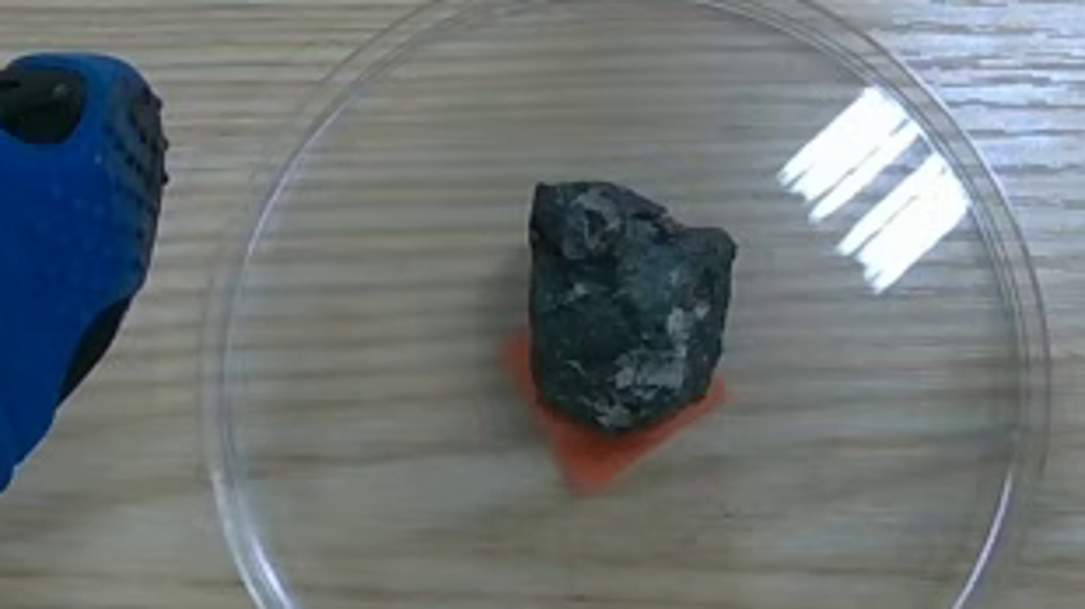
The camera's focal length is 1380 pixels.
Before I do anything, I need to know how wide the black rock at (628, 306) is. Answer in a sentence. I'd say 21 millimeters.
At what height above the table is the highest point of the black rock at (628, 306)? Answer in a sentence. Its top is 23 millimeters up.
